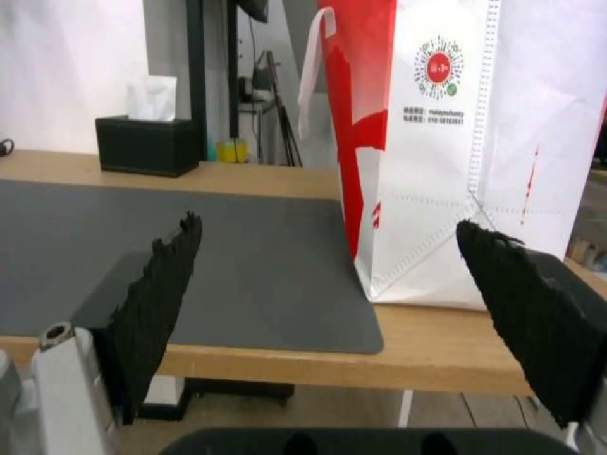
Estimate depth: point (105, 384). 0.073 meters
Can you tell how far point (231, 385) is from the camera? 1.278 meters
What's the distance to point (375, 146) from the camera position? 0.329 meters
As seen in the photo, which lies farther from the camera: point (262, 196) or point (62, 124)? point (62, 124)
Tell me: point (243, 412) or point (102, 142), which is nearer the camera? point (102, 142)
